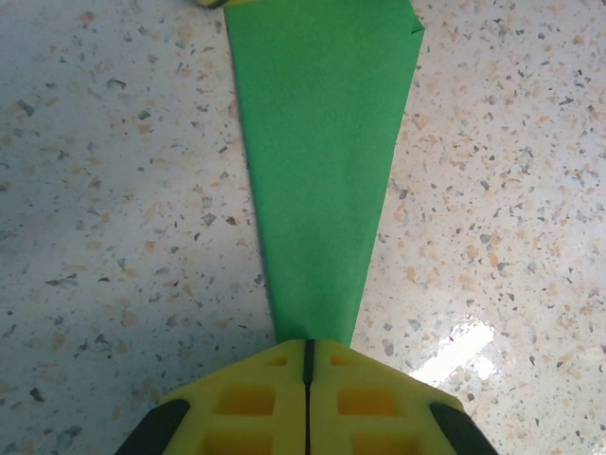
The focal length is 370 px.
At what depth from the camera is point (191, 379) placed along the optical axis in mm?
90

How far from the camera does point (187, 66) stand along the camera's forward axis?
0.322 feet

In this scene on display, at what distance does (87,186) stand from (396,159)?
0.08m

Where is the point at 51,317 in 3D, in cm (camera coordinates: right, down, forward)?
(-6.0, 2.1, 8.6)

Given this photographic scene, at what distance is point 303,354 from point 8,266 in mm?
72

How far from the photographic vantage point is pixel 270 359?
3.13 inches

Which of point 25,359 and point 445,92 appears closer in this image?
point 25,359

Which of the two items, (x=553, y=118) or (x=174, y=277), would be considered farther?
(x=553, y=118)

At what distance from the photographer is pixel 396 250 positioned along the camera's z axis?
0.337 ft

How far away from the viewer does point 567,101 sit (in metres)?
0.12

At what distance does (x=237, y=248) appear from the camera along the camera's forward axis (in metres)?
0.10

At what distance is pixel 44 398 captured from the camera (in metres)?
0.08

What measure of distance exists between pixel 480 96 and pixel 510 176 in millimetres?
26

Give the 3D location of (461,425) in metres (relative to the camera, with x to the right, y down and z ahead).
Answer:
(0.025, 0.031, 0.057)

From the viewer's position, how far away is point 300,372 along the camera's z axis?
2.89 inches

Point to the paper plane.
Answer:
(317, 171)

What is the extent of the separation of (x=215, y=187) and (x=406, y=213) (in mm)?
53
